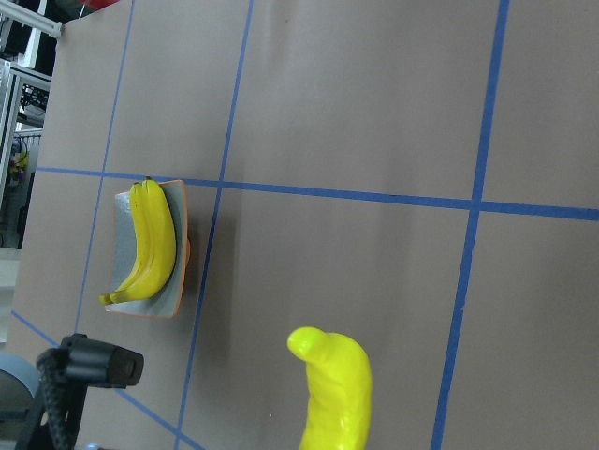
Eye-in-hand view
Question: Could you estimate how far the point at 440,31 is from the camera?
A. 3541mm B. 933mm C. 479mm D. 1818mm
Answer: C

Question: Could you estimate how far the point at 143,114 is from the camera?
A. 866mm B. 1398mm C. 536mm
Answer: A

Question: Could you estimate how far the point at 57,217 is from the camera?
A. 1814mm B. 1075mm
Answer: B

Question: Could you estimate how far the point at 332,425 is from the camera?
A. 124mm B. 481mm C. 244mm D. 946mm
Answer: C

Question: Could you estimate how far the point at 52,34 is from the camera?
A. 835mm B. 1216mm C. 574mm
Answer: B

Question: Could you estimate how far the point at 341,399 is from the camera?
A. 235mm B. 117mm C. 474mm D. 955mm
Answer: A

